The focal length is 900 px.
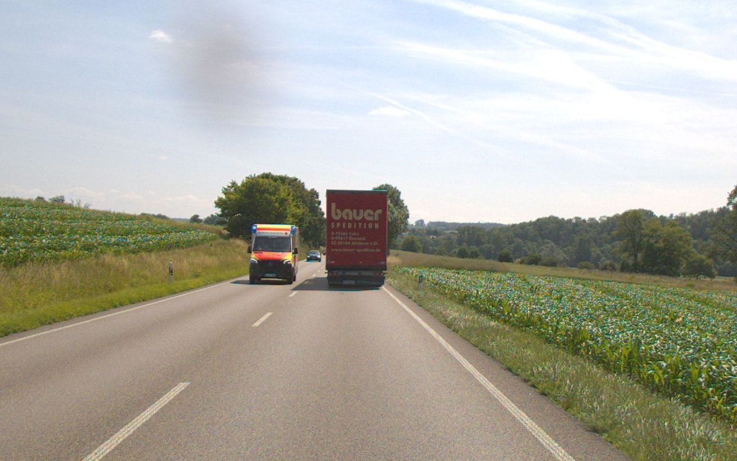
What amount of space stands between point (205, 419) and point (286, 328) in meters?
9.61

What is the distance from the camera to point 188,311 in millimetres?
22674

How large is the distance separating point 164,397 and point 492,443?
3880 mm

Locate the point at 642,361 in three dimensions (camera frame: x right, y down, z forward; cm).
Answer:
(473, 215, 1549)

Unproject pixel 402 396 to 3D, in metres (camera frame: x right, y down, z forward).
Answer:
(0.37, 1.68, 9.56)

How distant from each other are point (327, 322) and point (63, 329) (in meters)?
5.34

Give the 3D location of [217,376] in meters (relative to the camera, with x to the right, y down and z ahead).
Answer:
(-1.84, 1.69, 10.98)

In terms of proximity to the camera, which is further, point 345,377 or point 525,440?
point 345,377

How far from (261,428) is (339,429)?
2.21ft

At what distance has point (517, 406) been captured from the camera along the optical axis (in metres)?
8.97

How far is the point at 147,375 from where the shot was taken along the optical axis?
36.5 ft

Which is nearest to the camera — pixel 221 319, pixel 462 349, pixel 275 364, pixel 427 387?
pixel 427 387

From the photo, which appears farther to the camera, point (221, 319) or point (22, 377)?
point (221, 319)

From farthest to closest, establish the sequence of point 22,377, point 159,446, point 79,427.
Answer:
point 22,377, point 79,427, point 159,446

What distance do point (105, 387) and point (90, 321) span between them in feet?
30.5

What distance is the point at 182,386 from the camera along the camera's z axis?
33.6ft

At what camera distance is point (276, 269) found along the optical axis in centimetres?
4211

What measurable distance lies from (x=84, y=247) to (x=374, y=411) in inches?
1356

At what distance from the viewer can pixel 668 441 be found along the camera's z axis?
6.80 meters

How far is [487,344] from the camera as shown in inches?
564

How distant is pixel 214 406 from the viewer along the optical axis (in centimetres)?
896

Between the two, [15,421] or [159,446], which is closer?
[159,446]

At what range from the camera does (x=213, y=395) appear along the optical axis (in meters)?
9.66
